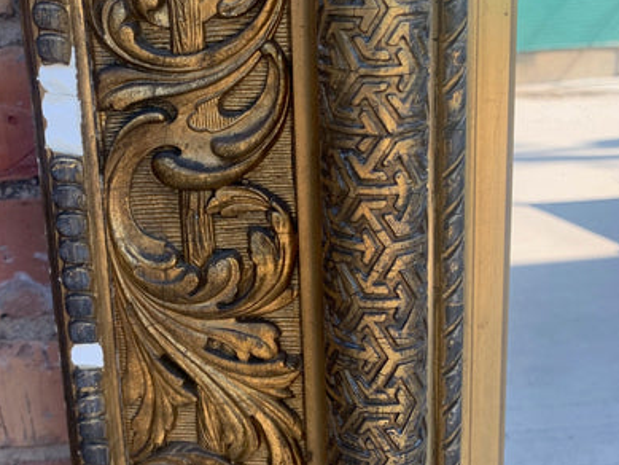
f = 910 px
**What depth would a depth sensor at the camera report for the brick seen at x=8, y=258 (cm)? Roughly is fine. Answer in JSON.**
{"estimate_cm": 45}

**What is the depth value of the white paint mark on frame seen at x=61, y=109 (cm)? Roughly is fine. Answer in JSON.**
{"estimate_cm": 38}

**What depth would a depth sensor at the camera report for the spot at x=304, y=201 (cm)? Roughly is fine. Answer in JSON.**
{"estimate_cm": 39}

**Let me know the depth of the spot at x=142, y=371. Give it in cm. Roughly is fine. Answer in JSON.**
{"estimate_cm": 41}

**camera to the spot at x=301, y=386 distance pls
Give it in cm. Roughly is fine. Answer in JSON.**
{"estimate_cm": 41}

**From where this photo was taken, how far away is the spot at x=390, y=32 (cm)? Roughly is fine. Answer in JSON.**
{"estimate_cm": 36}

